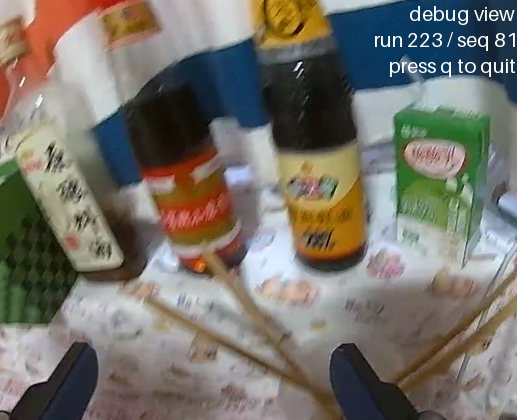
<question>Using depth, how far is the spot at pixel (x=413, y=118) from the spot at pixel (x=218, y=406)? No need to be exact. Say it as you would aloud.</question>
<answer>Thirty-two centimetres</answer>
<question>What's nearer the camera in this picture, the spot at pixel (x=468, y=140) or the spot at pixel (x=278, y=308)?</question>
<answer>The spot at pixel (x=468, y=140)</answer>
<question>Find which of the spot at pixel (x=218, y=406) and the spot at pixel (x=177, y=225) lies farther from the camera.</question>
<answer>The spot at pixel (x=218, y=406)</answer>
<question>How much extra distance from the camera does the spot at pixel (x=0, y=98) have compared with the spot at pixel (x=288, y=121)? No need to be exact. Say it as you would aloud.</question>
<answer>Nine centimetres</answer>
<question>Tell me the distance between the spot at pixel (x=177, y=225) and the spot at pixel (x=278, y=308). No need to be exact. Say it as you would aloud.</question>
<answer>Ten centimetres</answer>
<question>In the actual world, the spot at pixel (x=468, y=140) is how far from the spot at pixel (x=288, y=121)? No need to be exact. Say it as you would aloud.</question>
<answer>Twelve centimetres</answer>
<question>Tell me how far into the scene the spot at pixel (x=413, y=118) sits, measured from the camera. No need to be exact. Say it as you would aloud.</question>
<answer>Twenty-two centimetres</answer>
